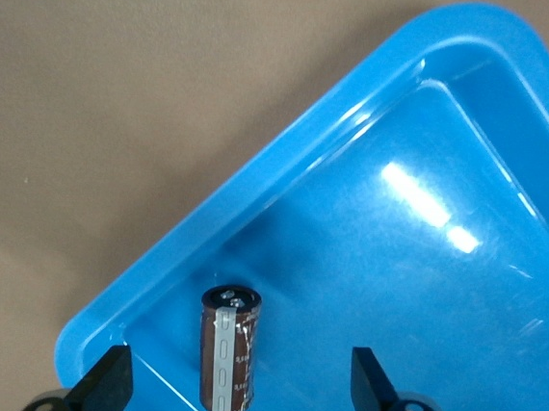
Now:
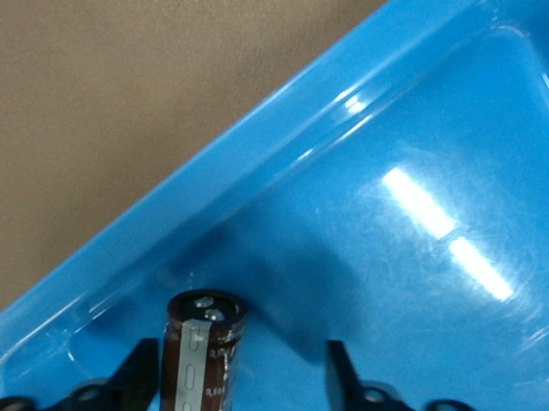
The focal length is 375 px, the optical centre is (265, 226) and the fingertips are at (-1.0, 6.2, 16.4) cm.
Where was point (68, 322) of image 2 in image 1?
[124, 318]
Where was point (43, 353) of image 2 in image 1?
[106, 342]
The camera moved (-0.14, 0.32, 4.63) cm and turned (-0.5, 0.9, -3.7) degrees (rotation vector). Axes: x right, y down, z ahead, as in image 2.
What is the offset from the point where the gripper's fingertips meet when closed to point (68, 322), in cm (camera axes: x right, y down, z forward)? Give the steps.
Match in image 1: (124, 318)
Lens distortion: small
With the camera's turn undone = (124, 318) rotated by (0.5, -0.9, 3.7) degrees = (112, 306)
Parallax in x = 112 - 68 = 44 px
Pixels from centre = 112 - 265 = -153 px
Depth = (focal length · move right - pixels from centre · move ahead) / parallax = (375 · (-0.14) - (-153) · 4.63) / 44 = (-52.5 - (-708.39)) / 44 = 655.89 / 44 = 14.9 cm
Right of the camera = (x - centre x) · depth / focal length = (68 - 265) · 14.9 / 375 = -7.8 cm
Down from the camera = (y - centre y) · depth / focal length = (322 - 226) · 14.9 / 375 = 3.8 cm
From the fingertips = (right, down, depth) - fingertips = (-7.8, 3.8, 14.9) - (-1.0, 6.2, 16.4) = (-6.8, -2.4, -1.5) cm
If I closed now, would that point be between the fingertips? no
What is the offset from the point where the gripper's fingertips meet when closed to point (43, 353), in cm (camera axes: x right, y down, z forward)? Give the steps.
Match in image 1: (106, 342)
Lens distortion: small
With the camera's turn undone = (106, 342) rotated by (0.5, -0.9, 3.7) degrees = (92, 328)
Parallax in x = 92 - 43 = 49 px
Pixels from centre = 92 - 265 = -173 px
Depth = (focal length · move right - pixels from centre · move ahead) / parallax = (375 · (-0.14) - (-173) · 4.63) / 49 = (-52.5 - (-800.99)) / 49 = 748.49 / 49 = 15.3 cm
Right of the camera = (x - centre x) · depth / focal length = (43 - 265) · 15.3 / 375 = -9.1 cm
Down from the camera = (y - centre y) · depth / focal length = (353 - 226) · 15.3 / 375 = 5.2 cm
From the fingertips = (right, down, depth) - fingertips = (-9.1, 5.2, 15.3) - (-1.0, 6.2, 16.4) = (-8.1, -1.0, -1.1) cm
If I closed now, would that point be between the fingertips? no
